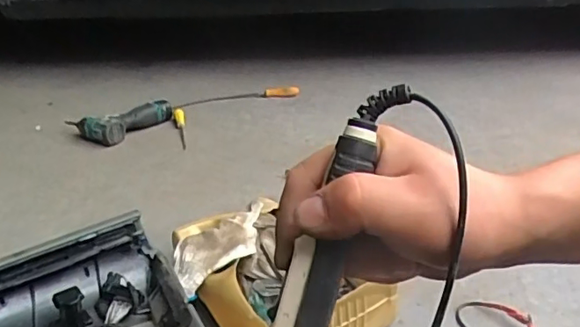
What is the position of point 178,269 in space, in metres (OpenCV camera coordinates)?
(-0.147, 0.140, 0.722)

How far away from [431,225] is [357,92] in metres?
1.32

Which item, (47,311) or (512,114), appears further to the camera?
(512,114)

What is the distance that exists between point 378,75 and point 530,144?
543 mm

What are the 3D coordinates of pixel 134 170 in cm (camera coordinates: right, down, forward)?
(-31.7, 1.5, 111.9)

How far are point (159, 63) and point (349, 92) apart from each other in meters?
0.69

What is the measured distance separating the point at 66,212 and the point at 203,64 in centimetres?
93.0

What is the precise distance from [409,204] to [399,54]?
1674mm

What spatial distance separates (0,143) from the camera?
129.3cm

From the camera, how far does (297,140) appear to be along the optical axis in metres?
1.25

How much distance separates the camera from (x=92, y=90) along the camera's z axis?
163.6 centimetres

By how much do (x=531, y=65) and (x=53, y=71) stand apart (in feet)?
4.96

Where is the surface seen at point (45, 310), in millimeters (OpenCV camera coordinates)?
(-202, 122, 451)

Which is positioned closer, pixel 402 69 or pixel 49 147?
pixel 49 147

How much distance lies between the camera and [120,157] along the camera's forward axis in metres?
1.18

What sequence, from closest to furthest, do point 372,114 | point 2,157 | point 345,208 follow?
point 345,208 < point 372,114 < point 2,157

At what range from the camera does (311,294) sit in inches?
9.55

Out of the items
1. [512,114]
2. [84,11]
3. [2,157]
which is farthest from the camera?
[84,11]

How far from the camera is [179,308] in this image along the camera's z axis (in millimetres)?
431

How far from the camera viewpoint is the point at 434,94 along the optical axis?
1583 millimetres

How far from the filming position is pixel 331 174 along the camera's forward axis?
0.796ft

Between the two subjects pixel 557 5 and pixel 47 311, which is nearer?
pixel 47 311

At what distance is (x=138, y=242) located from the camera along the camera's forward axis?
0.51m
